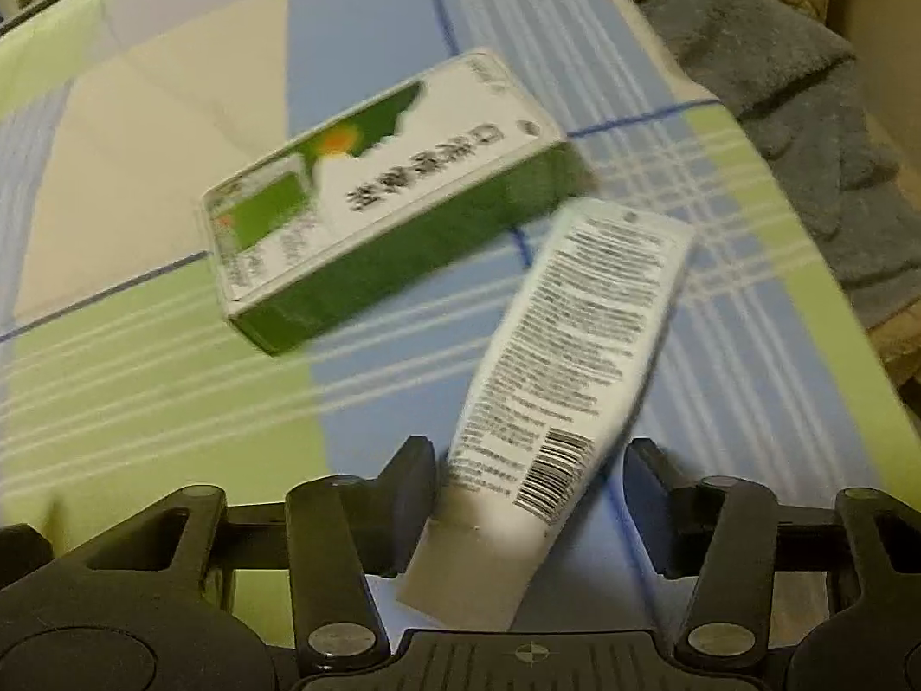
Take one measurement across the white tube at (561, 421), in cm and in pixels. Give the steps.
Real size ≈ 4.0 cm
Opposite edges: (473, 379), (611, 446)
Size in pixels = √((611 − 473)² + (446 − 379)²) = 153 px
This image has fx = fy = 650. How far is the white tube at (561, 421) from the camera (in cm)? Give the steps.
Depth = focal length × real size ÷ size in pixels = 650 × 4.0 ÷ 153 = 17.0 cm
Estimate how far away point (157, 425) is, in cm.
19.1
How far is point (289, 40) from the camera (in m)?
0.28
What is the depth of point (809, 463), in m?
0.17
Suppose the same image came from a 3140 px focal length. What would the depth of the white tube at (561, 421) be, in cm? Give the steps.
Depth = focal length × real size ÷ size in pixels = 3140 × 4.0 ÷ 153 = 82.1 cm
